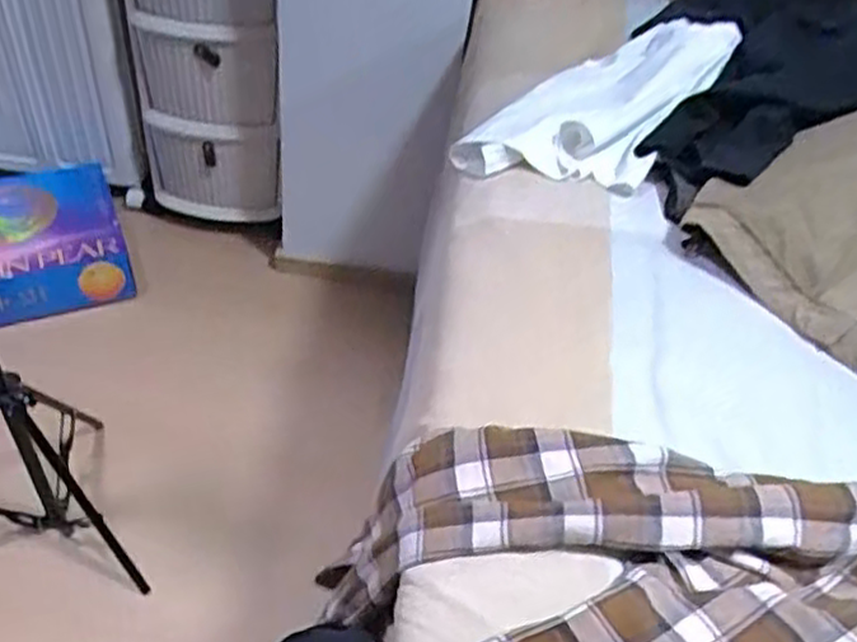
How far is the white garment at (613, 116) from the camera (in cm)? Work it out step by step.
Endpoints: (458, 171), (741, 35)
Actual size ~ 35.2 cm
Size in the image = sqrt((741 - 458)**2 + (171 - 35)**2) = 314 px
Focal length ~ 830 px
Depth = focal length * actual size / size in the image = 830 * 35.2 / 314 = 93.0 cm
